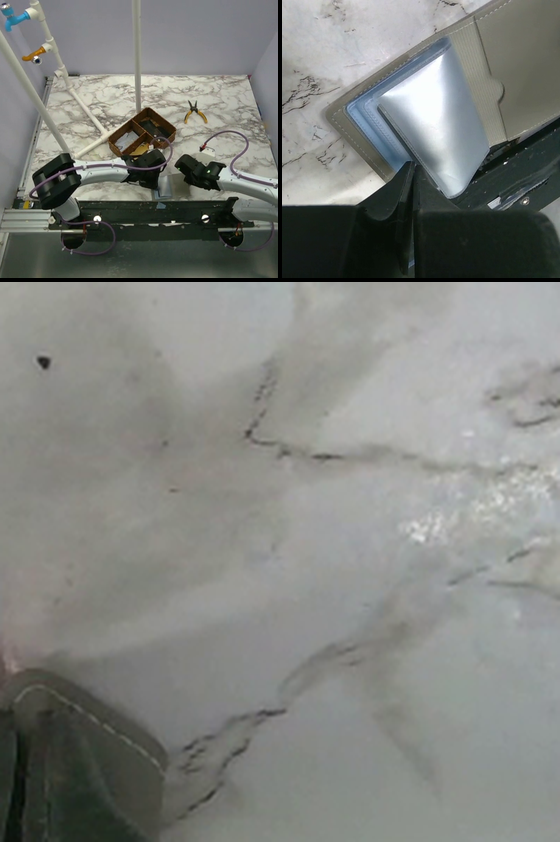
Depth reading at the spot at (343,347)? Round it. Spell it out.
Fifteen centimetres
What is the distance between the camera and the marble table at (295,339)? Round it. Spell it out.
Fifteen centimetres
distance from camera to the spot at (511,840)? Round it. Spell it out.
Seventeen centimetres
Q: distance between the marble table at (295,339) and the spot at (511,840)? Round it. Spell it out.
Eight centimetres
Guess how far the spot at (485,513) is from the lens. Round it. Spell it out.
Fifteen centimetres
